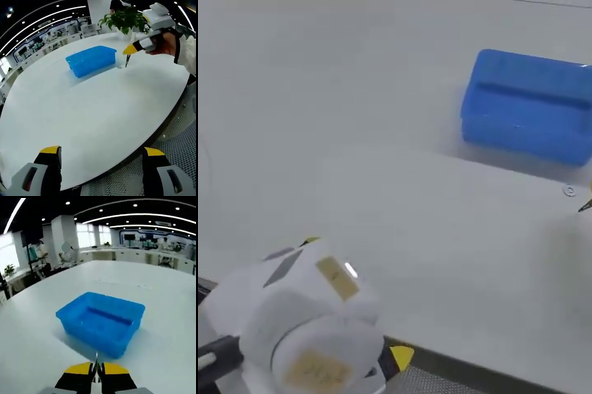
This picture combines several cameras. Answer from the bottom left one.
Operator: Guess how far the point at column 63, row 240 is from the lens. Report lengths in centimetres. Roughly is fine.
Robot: 358 centimetres.
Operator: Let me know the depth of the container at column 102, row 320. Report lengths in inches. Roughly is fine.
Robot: 10 inches.
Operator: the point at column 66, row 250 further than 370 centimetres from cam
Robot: No.
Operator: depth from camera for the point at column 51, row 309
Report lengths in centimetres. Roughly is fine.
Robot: 34 centimetres.
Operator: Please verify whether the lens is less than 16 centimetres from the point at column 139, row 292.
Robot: No.
